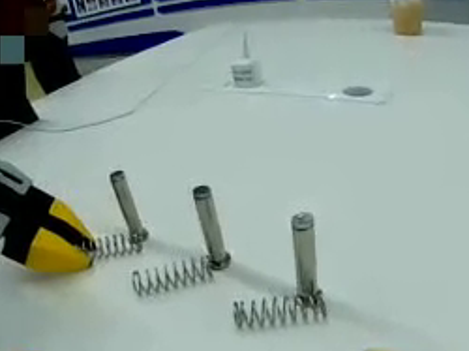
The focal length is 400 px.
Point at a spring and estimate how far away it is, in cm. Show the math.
Pixel: (184, 273)
Opposite edges: (132, 286), (210, 267)
Apparent size = √((210 - 132)² + (286 - 267)²) = 80 px
True size ≈ 5.4 cm
Distance from the camera = focal length · true size / apparent size = 400 · 5.4 / 80 = 27.0 cm
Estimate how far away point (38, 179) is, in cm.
45.0
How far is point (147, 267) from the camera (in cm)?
27.2
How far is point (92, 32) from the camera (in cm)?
359.7
